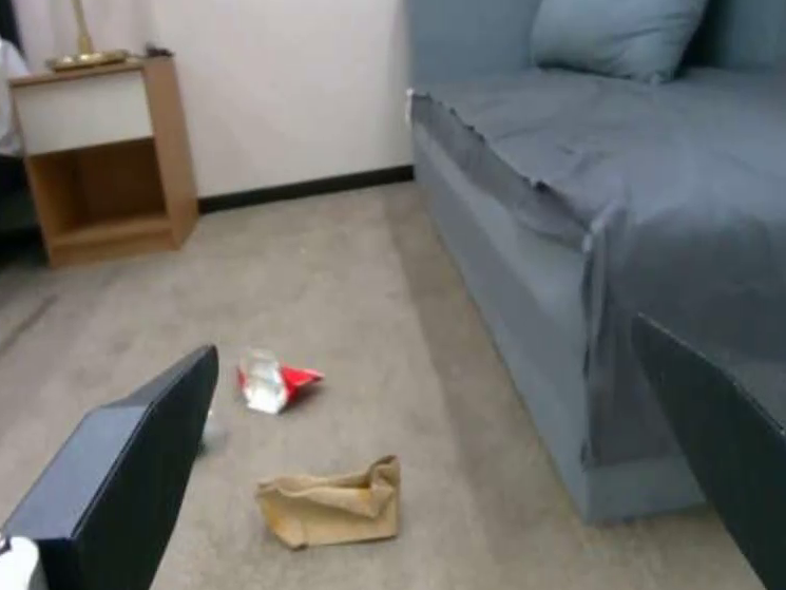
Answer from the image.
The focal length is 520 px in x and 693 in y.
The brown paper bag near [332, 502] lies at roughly 64.3 cm from the camera.
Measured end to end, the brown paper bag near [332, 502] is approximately 17.4 cm.
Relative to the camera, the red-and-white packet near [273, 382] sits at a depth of 89.4 cm.
